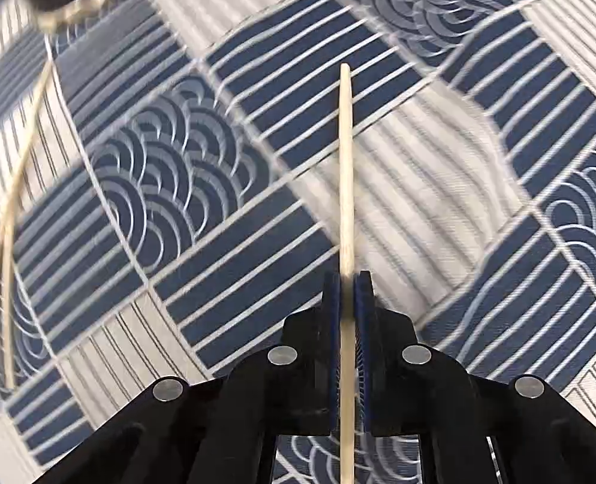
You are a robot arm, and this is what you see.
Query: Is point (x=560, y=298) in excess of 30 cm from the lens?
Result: no
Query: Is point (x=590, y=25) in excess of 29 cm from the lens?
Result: no
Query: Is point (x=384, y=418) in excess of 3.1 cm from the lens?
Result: yes
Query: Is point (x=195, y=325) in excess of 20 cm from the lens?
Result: no
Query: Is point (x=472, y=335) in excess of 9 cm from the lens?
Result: yes
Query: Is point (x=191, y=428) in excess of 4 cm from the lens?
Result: yes
